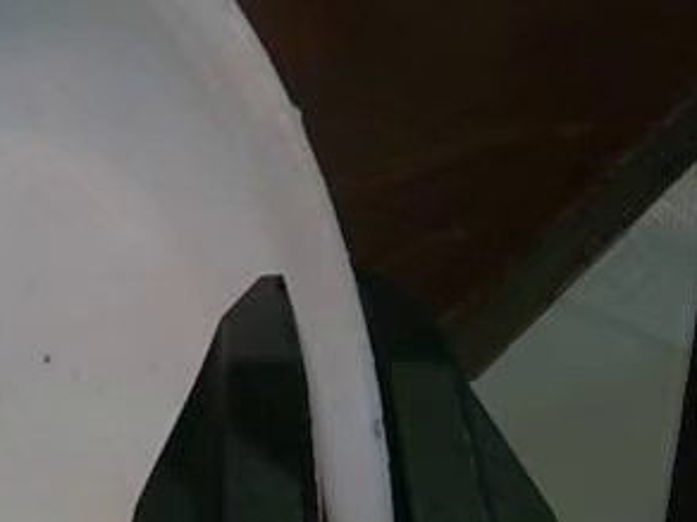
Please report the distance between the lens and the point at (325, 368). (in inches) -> 2.9 inches
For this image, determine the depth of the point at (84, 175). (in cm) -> 11.8 centimetres
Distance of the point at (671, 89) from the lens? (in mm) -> 427 millimetres
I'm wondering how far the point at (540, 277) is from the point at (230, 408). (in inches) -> 11.8 inches
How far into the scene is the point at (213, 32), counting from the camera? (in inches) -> 2.9 inches
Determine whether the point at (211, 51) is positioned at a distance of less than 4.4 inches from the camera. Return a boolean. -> True
